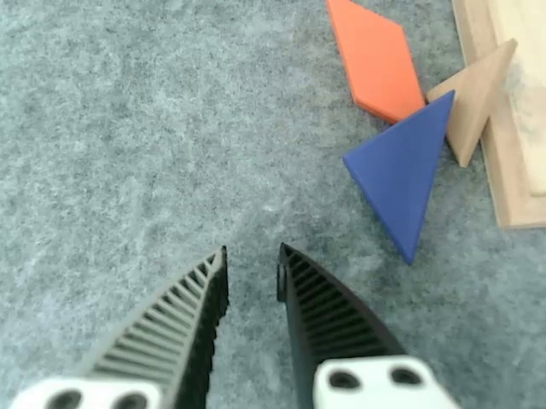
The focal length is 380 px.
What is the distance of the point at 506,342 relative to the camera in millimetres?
141

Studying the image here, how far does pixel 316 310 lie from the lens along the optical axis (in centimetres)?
9.8

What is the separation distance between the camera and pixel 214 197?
0.157 m

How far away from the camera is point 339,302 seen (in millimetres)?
100

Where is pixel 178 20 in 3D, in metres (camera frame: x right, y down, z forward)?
(-0.042, -0.083, 0.176)

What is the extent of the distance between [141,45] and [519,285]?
185mm

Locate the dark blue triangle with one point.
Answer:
[405, 170]

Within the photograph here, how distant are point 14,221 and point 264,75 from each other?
12.1 cm

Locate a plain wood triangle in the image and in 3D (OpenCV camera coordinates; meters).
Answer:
(473,94), at (0.076, -0.041, 0.146)

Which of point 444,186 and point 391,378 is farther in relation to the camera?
point 444,186

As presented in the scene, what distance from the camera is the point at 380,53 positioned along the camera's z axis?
156mm

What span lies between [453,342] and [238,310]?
0.080 metres

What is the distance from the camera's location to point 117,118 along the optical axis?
0.547ft

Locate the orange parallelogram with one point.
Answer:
[375, 60]

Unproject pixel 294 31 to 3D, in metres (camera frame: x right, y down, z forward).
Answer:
(0.010, -0.077, 0.173)

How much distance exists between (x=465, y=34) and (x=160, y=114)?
0.134m

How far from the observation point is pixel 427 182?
5.57 inches

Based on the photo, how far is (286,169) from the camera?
15.9 cm

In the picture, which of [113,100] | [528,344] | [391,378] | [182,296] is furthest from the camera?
[113,100]

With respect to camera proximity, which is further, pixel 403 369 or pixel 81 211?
pixel 81 211
